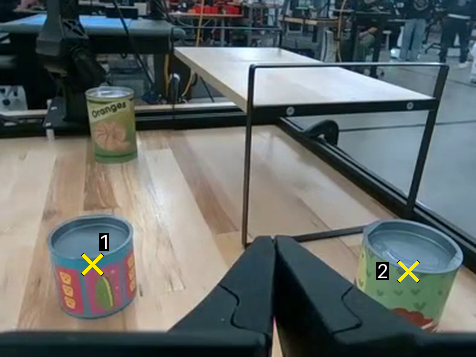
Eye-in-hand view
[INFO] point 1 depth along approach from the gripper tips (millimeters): 153
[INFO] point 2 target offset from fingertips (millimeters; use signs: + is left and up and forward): (-99, -84, +119)
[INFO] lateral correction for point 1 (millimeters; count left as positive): +117
